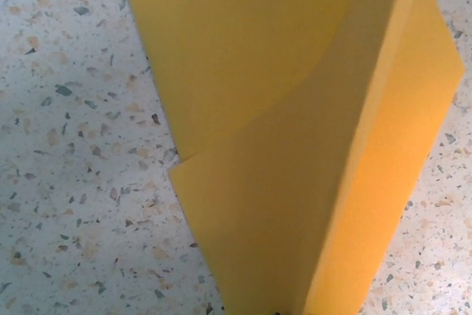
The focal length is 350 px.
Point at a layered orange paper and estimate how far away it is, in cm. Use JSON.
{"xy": [305, 98], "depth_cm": 10.8}
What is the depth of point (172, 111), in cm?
10.6
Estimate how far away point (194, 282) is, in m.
0.104
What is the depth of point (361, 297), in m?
0.106
